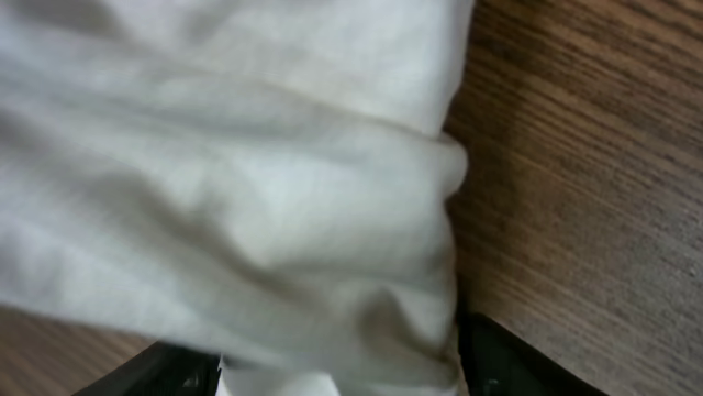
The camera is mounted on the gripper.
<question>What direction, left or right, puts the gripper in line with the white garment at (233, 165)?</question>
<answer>left</answer>
